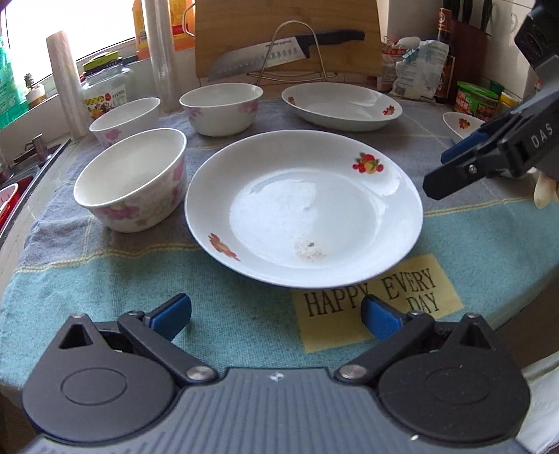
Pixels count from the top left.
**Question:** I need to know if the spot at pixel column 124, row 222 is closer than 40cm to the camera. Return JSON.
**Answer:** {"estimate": true}

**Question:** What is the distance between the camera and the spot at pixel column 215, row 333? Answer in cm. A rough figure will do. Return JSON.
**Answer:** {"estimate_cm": 14}

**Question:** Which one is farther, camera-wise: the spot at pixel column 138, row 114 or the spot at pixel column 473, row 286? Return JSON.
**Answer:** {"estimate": "spot at pixel column 138, row 114"}

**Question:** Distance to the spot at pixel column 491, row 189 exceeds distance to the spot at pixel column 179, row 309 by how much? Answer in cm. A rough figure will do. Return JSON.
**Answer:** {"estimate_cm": 12}

